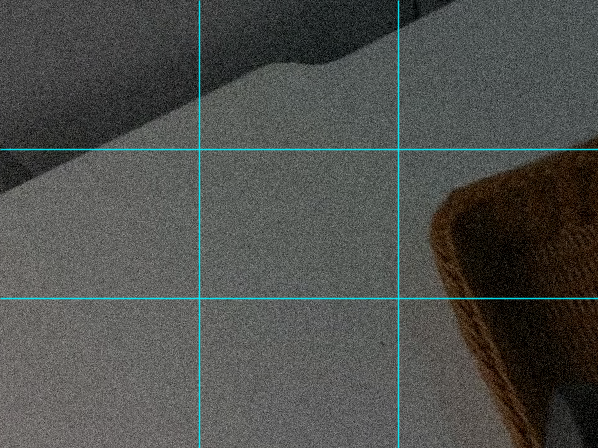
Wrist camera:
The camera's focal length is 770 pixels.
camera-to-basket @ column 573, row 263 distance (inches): 21.1
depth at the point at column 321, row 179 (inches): 24.3
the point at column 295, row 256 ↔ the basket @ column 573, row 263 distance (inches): 7.9
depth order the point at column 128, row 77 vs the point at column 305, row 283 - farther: point at column 128, row 77
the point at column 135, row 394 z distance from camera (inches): 22.7
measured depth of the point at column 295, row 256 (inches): 23.4
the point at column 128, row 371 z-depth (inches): 23.0
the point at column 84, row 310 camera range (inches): 24.2
